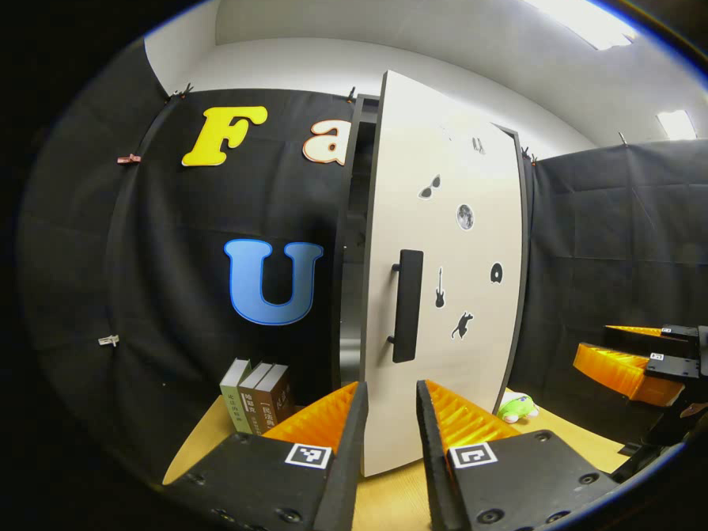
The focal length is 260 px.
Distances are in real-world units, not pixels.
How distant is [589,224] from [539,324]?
24.81 inches

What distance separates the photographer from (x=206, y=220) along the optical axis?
2.396 ft

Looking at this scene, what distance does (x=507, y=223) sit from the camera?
1.340 ft

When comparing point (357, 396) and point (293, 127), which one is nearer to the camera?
point (357, 396)

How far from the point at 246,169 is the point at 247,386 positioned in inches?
29.01

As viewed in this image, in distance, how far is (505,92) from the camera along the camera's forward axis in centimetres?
131.4

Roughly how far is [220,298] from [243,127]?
2.257 feet

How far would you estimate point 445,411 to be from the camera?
0.313 feet

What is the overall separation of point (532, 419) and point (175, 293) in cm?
131.5

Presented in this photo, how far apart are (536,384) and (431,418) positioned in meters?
1.348

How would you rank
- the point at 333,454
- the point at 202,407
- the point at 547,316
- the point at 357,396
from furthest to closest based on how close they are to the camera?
the point at 547,316 → the point at 202,407 → the point at 357,396 → the point at 333,454

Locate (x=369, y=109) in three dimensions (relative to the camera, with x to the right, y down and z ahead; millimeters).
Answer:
(20, -376, 443)

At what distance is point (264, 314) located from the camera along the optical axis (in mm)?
778

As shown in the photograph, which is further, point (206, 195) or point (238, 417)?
point (206, 195)

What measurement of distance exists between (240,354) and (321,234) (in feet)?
1.786

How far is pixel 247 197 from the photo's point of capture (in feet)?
2.500

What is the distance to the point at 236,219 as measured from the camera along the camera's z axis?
75.5 cm

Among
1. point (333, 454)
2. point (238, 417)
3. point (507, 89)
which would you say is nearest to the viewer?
point (333, 454)

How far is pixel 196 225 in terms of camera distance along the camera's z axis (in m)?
0.722

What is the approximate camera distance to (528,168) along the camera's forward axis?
1075mm

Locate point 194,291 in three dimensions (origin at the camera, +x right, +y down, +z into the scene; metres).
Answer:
(-0.536, 0.096, 0.722)

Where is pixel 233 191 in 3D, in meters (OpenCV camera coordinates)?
(-0.411, -0.275, 0.750)

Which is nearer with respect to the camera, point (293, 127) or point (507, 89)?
point (293, 127)
